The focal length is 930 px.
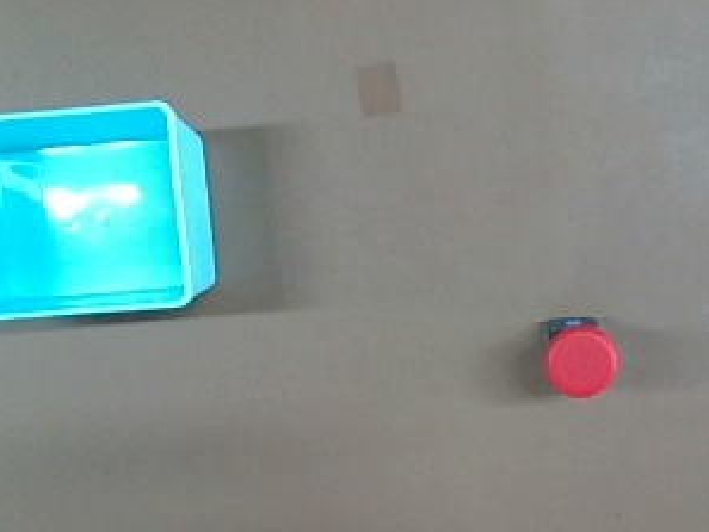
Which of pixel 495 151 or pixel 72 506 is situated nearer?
pixel 495 151

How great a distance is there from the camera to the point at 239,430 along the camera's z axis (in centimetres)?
57.8

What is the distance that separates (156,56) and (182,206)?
0.117m

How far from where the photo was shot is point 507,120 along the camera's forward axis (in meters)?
0.550

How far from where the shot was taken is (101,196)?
587 millimetres

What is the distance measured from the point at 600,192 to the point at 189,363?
0.886ft

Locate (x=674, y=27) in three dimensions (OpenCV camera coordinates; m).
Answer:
(0.186, -0.138, 0.535)

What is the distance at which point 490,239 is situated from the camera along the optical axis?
553 millimetres

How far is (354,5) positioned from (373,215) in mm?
122

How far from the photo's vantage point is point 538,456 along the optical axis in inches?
21.73

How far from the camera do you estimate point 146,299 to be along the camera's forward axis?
1.744ft

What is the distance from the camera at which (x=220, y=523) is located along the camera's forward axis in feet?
1.906

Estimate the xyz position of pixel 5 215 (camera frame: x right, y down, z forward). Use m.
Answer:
(-0.209, -0.028, 0.594)

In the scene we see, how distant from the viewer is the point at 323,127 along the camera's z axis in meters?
0.566

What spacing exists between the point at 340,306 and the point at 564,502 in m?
0.183

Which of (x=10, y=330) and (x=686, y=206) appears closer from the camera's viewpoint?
(x=686, y=206)

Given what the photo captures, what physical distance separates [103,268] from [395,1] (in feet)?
0.778

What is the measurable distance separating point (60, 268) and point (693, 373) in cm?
39.1

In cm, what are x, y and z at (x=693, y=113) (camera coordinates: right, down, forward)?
(19.8, -9.0, 53.5)

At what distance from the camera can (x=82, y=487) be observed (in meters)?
0.593

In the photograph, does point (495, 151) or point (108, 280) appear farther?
point (108, 280)
